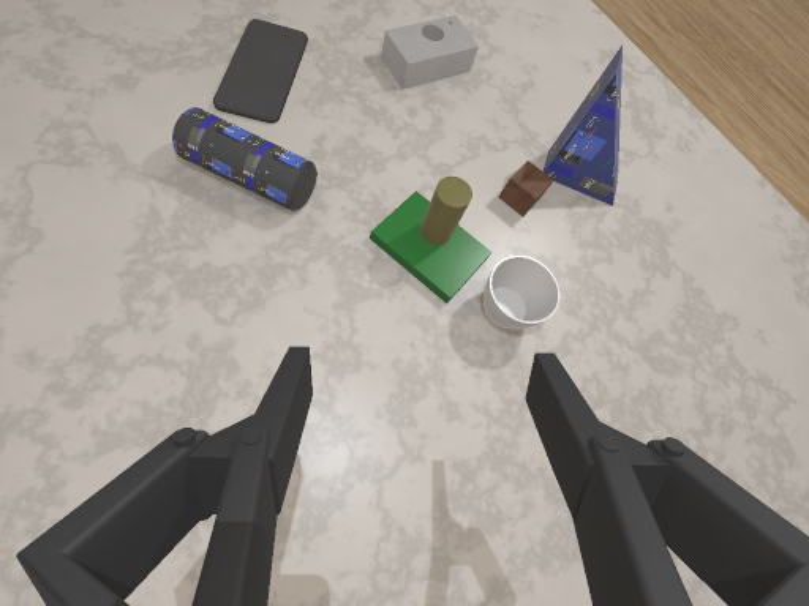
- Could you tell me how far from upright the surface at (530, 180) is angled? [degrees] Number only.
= 89
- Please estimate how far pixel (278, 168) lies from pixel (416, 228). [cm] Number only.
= 14.8
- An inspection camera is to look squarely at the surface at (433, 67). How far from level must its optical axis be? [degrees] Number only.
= 0
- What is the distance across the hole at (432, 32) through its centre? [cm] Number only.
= 2.9
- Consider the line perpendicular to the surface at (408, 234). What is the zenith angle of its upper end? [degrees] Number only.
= 0
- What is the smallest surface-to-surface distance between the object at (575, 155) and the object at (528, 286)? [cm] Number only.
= 15.7
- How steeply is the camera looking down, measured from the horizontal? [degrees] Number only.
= 66
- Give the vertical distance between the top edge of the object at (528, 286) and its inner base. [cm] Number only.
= 4.7
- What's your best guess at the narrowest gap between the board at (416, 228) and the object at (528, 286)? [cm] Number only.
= 1.9
